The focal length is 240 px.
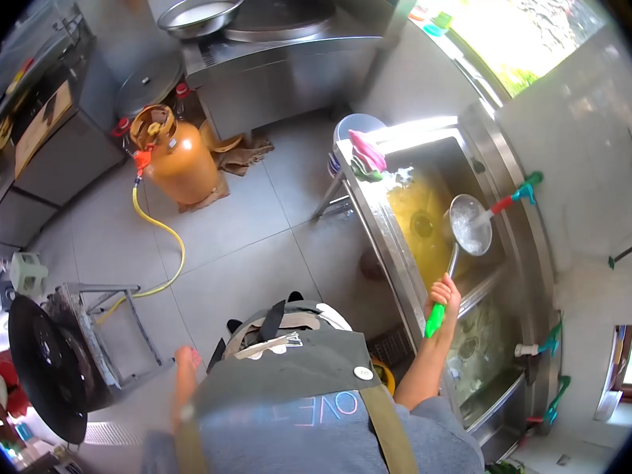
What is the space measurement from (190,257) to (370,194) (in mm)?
929

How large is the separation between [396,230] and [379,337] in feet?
3.004

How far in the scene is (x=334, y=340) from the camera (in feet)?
1.105

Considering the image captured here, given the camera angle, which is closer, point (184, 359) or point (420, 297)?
point (184, 359)

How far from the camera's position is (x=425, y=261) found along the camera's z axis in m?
0.806

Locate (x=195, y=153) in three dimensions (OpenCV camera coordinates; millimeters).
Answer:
(-508, -358, 899)

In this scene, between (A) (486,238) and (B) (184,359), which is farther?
(A) (486,238)

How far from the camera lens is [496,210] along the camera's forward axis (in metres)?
0.553

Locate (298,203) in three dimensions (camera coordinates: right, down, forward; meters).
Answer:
(-0.097, -0.184, 1.324)

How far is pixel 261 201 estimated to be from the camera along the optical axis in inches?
50.85

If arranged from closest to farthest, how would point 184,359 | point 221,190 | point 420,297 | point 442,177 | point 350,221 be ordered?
point 184,359 < point 420,297 < point 442,177 < point 221,190 < point 350,221

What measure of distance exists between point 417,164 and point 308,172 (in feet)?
2.354

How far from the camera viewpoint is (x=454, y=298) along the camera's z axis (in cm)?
40.3

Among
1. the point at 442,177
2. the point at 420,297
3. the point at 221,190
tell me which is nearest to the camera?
the point at 420,297

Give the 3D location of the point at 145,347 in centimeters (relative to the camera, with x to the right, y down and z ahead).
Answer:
(-88.0, 56.7, 92.6)

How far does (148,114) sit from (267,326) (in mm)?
894

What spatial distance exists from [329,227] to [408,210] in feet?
2.031

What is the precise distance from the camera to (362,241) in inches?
53.77

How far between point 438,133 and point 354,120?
1.735ft

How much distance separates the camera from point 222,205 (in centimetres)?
126.0

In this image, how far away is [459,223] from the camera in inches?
24.67

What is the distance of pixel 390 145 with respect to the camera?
25.85 inches
